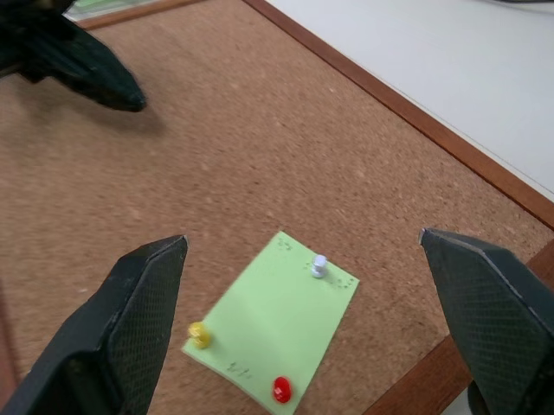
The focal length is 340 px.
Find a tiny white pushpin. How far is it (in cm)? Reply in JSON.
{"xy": [320, 261], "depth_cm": 16.2}
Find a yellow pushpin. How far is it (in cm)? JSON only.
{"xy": [201, 337], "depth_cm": 14.5}
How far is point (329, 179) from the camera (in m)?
0.208
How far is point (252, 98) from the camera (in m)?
0.252
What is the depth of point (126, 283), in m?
0.068
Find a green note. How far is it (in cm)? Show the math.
Position in the image: (272, 326)
Edges: (235, 383), (311, 274)
Span in the image = √((311 - 235)² + (383 - 274)²) = 133 px
Actual span ≈ 6.0 cm
Distance = focal length × actual span / span in the image = 340 × 6.0 / 133 = 15.3 cm
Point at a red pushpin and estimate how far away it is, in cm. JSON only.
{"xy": [281, 385], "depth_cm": 13.9}
